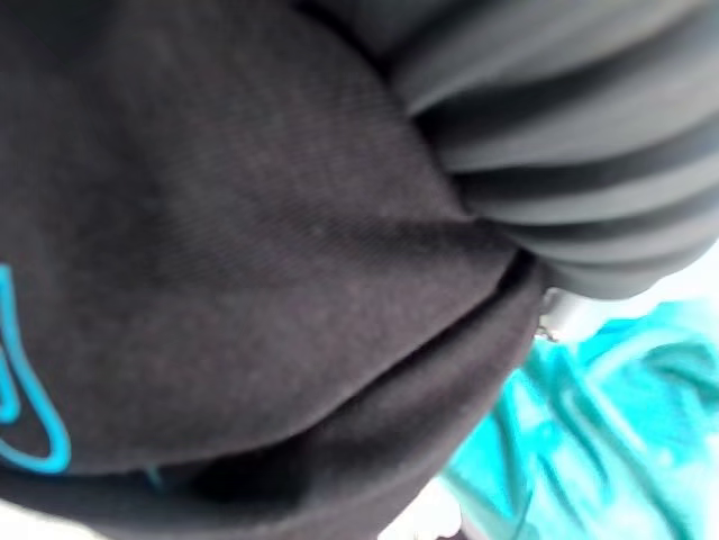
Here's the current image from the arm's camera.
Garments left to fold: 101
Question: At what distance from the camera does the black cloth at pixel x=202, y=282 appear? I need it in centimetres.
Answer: 5.6

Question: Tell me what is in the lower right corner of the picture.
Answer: It is a crumpled, shiny turquoise material that looks like fabric.

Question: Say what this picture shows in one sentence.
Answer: The picture is a blurry close-up of dark cloth beside a ribbed grey gripper part, with turquoise material behind them.

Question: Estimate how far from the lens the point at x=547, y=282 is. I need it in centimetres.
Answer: 8.4

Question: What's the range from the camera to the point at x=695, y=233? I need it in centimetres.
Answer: 6.5

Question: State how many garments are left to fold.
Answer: There are 101 garments left to fold.

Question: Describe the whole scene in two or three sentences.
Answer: A dark fabric with a bright blue outlined design at its left edge fills most of the view, bunched up next to a ribbed dark grey part at the upper right. Shiny turquoise material lies crumpled at the lower right. The background around them is bright white and washed out, and the image is somewhat blurry.

